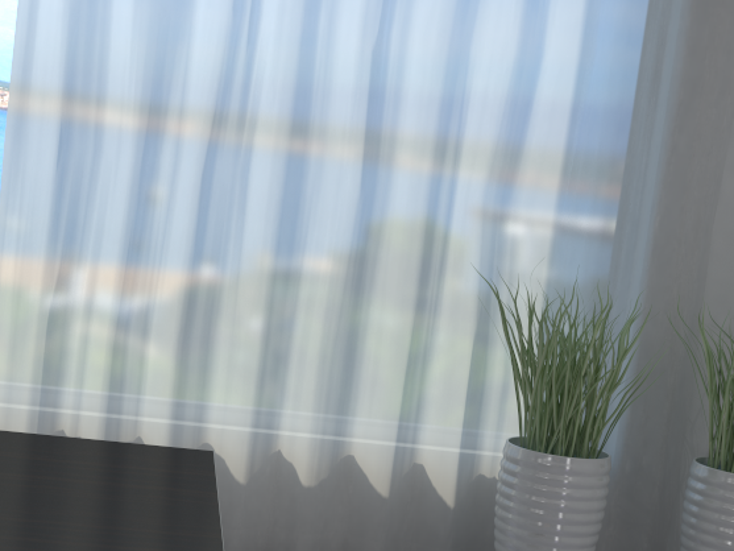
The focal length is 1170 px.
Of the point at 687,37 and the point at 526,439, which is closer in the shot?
the point at 526,439

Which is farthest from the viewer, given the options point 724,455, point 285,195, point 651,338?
point 651,338

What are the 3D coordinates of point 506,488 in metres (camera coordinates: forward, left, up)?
(4.16, -0.50, -0.76)

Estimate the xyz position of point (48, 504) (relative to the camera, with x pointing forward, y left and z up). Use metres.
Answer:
(1.80, 0.50, -0.36)

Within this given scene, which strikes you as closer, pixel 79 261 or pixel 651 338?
pixel 79 261

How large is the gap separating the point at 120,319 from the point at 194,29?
1133mm

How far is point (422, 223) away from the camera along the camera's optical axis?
456cm

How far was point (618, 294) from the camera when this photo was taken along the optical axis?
15.4 ft

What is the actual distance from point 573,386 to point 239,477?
1.34m

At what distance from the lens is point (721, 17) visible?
15.4 feet

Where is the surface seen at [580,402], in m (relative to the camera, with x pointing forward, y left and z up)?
(4.08, -0.74, -0.44)

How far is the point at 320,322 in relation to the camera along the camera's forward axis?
14.9ft

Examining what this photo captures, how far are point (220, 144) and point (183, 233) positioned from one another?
37 centimetres

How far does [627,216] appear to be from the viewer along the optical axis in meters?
4.68

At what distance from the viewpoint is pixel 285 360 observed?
457 centimetres

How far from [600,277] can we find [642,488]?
89 centimetres

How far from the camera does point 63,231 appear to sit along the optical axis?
4.38m

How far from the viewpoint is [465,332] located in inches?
182

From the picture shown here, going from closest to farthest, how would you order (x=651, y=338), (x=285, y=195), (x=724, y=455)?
(x=724, y=455)
(x=285, y=195)
(x=651, y=338)

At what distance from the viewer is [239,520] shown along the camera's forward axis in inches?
178

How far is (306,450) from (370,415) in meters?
0.29

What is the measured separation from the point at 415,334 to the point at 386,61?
3.48 feet

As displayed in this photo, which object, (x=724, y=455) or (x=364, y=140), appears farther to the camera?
(x=364, y=140)
